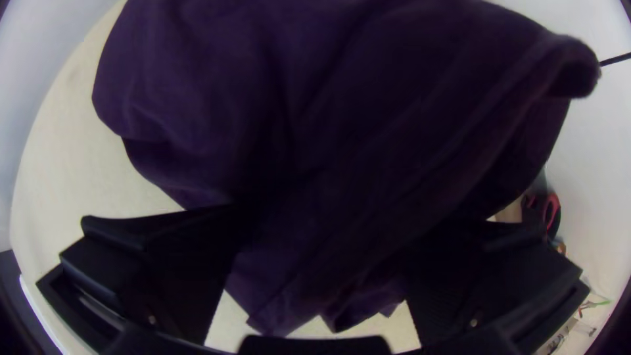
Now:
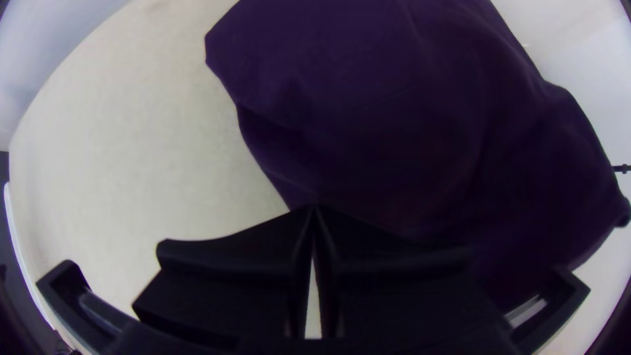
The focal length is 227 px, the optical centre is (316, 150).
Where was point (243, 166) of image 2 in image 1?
[146, 182]
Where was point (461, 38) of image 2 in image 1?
out of view
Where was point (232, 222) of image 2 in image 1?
hidden
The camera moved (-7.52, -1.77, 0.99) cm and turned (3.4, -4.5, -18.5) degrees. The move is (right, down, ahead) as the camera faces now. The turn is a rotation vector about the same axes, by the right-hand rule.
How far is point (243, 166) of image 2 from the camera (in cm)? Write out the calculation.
Same point in image 1: (146, 182)
Lens distortion: too large to triangulate
Depth ≈ 13.5 cm
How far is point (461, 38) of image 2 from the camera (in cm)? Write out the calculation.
Same point in image 1: out of view, so can't triangulate
Depth ≈ 13.0 cm
